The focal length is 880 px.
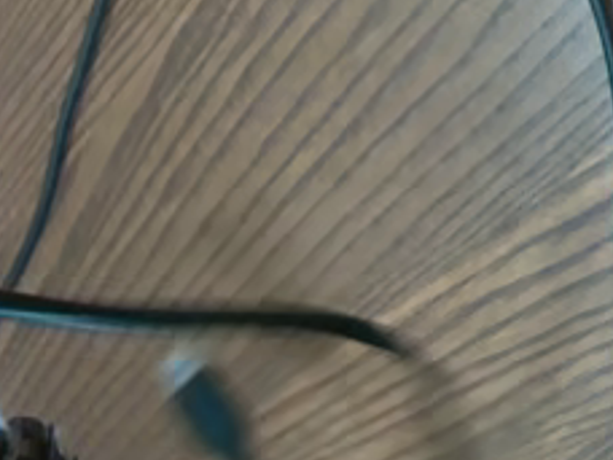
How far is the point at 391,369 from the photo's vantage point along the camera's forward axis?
0.308m

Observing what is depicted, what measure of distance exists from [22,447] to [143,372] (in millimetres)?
293

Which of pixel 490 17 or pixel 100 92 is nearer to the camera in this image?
pixel 490 17

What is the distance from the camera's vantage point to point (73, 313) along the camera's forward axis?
1.305 ft

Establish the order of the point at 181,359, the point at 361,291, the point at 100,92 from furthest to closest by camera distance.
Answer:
the point at 181,359 > the point at 100,92 > the point at 361,291

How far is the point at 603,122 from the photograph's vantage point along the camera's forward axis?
23.1cm

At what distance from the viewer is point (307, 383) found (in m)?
0.334

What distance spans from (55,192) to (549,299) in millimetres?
210

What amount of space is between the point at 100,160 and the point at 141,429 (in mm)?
119

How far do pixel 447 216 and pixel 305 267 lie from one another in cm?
6.2

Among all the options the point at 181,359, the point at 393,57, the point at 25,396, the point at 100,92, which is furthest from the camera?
the point at 25,396

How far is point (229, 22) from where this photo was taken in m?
0.297

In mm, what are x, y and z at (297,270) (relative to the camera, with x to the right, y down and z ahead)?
(-2, 14, 317)

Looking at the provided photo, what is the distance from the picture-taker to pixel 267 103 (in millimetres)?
299

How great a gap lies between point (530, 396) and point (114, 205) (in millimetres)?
177

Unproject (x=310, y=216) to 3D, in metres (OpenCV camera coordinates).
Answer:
(0.003, -0.005, 0.305)

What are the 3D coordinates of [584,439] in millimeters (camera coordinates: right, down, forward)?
(88, 67, 272)

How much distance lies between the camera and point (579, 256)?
0.821 ft

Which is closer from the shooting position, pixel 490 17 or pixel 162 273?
pixel 490 17

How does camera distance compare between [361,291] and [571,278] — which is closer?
[571,278]

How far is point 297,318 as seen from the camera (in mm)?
326

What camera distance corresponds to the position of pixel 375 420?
1.054 feet
